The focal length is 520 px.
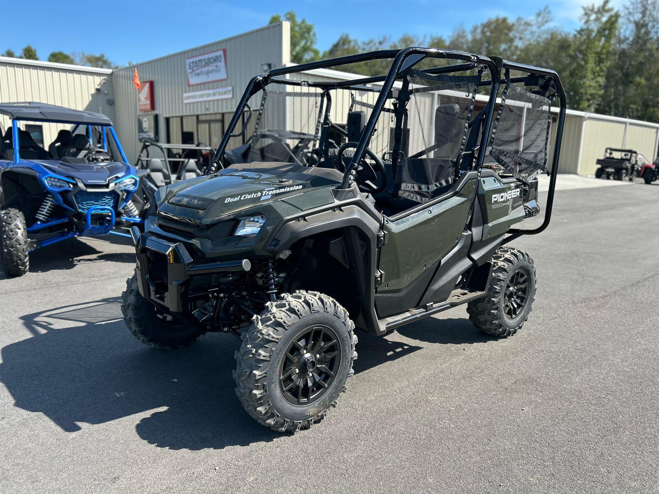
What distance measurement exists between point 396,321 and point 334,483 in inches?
52.4

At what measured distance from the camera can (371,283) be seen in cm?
342

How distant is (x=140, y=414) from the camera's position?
3.30m

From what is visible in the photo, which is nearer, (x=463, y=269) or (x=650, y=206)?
(x=463, y=269)

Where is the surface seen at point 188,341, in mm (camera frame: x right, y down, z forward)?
(-1168, 779, 4301)

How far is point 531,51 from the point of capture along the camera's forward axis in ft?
200

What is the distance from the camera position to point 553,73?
4535 mm

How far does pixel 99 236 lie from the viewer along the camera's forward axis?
9.30 meters

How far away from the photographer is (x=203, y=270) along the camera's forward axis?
10.0ft

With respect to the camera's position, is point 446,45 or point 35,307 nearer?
point 35,307

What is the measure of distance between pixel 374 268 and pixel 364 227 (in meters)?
0.31

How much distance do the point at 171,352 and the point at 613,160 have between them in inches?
1152

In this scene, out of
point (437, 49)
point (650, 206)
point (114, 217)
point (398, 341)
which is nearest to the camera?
point (437, 49)

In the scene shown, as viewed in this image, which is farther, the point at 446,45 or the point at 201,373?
the point at 446,45

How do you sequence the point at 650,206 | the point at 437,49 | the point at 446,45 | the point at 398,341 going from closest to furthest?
the point at 437,49 → the point at 398,341 → the point at 650,206 → the point at 446,45

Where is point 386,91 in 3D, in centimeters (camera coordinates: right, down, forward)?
(37, -101, 335)

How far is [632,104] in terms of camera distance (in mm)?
53250

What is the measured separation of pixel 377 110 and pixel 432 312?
1611 mm

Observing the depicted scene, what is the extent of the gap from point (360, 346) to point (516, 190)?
1.98m

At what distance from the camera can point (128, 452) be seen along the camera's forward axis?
9.47 ft

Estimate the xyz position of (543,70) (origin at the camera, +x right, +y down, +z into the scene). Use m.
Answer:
(1.84, -1.51, 4.47)

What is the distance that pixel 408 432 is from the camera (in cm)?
317

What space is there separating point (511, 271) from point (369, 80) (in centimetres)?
221
